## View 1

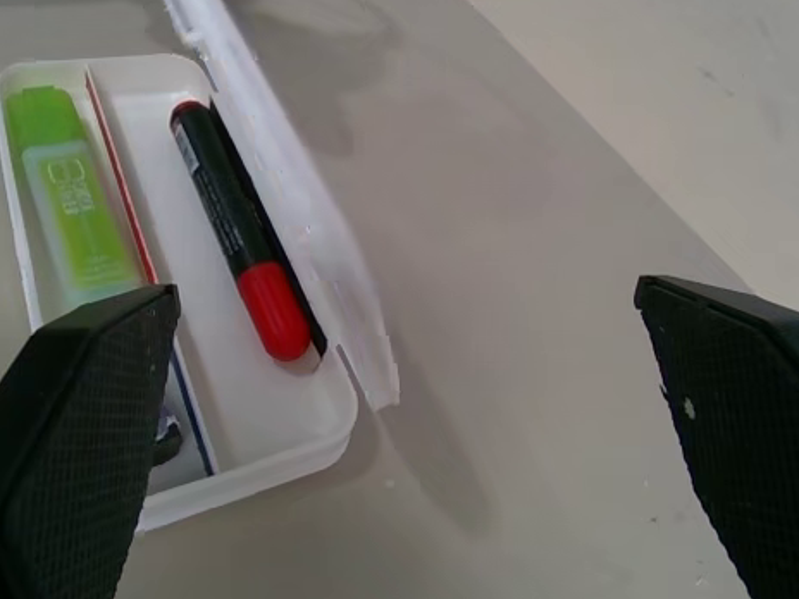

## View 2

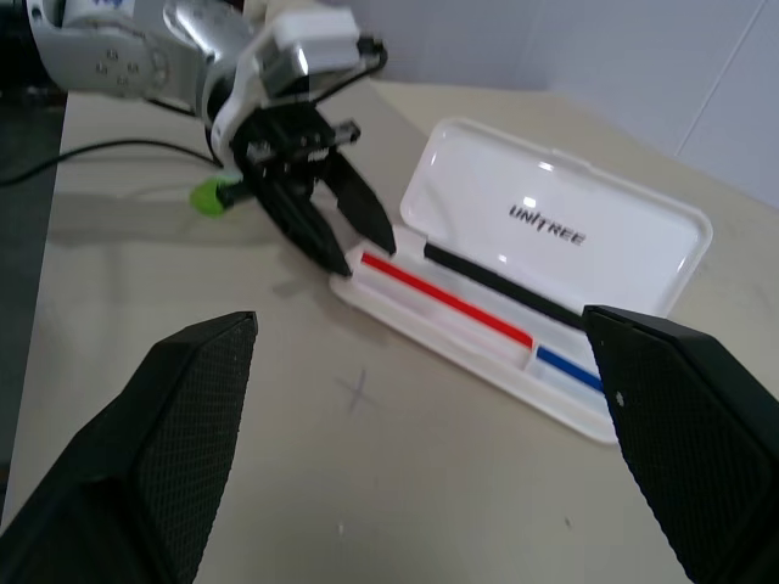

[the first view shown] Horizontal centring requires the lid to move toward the right.
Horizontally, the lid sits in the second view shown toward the right.
